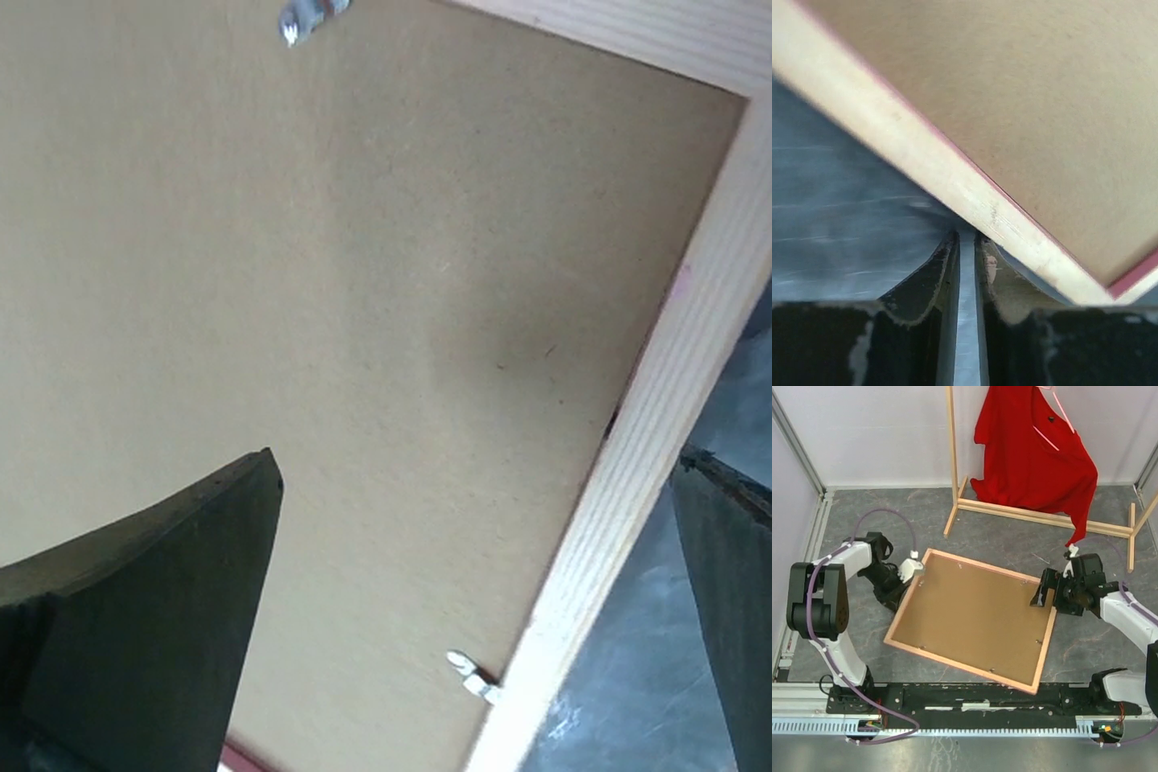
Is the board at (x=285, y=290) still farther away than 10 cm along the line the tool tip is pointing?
No.
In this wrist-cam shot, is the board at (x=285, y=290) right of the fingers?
No.
